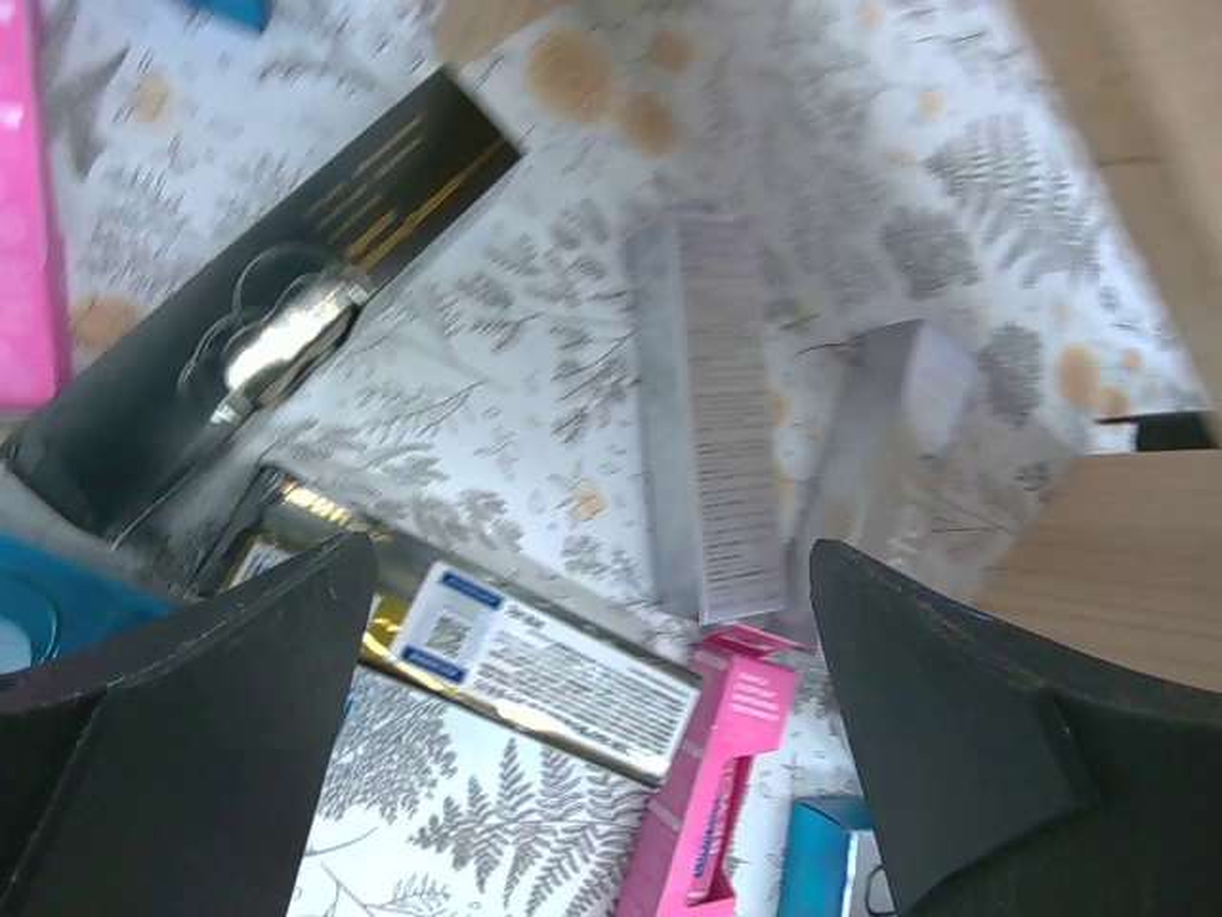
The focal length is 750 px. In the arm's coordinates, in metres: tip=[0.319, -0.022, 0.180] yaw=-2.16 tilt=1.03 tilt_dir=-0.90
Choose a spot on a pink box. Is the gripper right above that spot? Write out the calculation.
Pink box: pixel (739, 715)
Going straight down, the gripper lands at: (434, 541)
Offset right in the picture ≈ 0.130 m
Offset up in the picture ≈ -0.074 m
Picture right, in the arm's axes = (cos(yaw), sin(yaw)) = (cos(-2.16), sin(-2.16)) = (-0.556, -0.831)
Picture up, in the arm's axes = (-sin(yaw), cos(yaw)) = (0.831, -0.556)
Move = offset right × picture right + offset up × picture up = 0.130 × (-0.556, -0.831) + (-0.074) × (0.831, -0.556) = (-0.134, -0.067) m
New position = tip + move = (0.319, -0.022) + (-0.134, -0.067) = (0.185, -0.089) m
Length of the move = √((-0.134)² + (-0.067)²) = 0.150 m
Lined up (within 0.02 m)? 0.150 ≥ 0.02, so no
